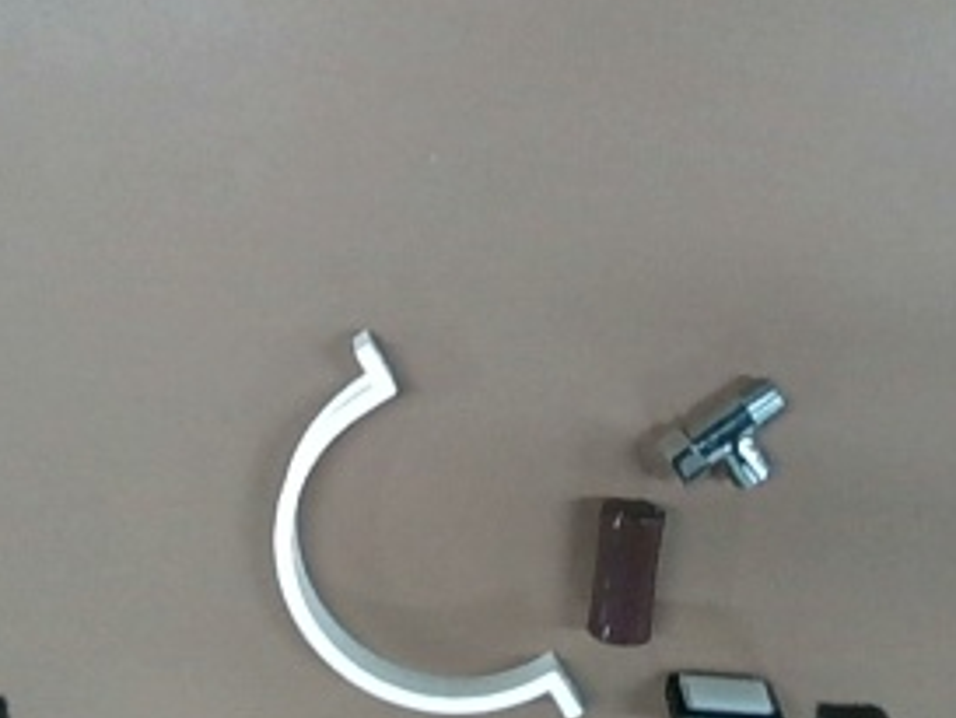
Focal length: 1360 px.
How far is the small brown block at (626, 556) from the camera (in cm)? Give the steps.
Actual size ≈ 6.5 cm
Edge pixels: (616, 646), (633, 503)
Size in the image = √((633 − 616)² + (646 − 503)²) = 144 px
Depth = focal length × actual size ÷ size in the image = 1360 × 6.5 ÷ 144 = 61.4 cm
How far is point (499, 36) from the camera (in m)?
0.593
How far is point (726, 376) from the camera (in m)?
0.620
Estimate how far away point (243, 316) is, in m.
0.603
